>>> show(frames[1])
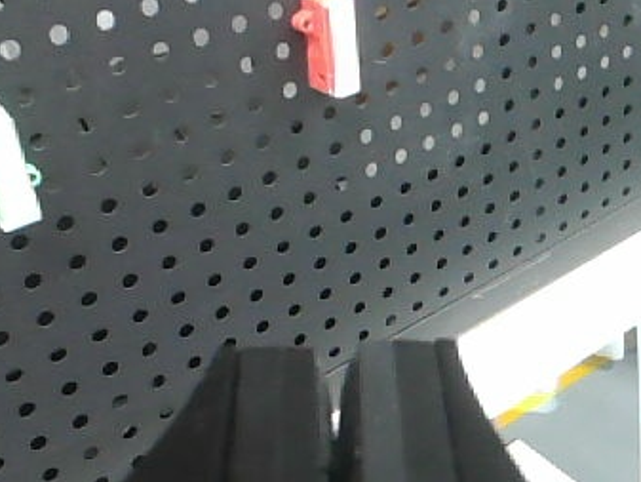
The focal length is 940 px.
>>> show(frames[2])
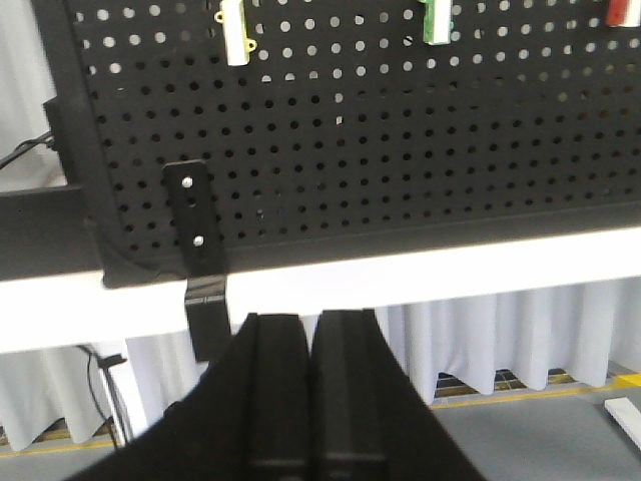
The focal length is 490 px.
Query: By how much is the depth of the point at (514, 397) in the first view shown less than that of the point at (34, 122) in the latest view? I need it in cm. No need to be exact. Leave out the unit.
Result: 61
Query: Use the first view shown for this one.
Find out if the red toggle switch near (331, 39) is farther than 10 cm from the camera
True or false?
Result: true
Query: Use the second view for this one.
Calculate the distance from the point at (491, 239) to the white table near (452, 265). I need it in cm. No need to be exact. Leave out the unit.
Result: 4
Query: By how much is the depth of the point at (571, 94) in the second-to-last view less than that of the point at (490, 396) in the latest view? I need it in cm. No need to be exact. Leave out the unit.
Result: 92
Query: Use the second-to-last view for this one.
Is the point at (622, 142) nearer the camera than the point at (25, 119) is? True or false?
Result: false
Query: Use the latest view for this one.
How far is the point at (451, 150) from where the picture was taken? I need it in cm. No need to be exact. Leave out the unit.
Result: 37
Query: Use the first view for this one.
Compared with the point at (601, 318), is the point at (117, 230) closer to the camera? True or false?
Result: true
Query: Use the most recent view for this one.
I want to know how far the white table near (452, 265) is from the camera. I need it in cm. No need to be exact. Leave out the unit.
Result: 40
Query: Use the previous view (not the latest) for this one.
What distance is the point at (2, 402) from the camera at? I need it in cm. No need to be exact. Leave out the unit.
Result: 34
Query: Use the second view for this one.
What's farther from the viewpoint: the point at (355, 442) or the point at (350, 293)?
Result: point at (350, 293)
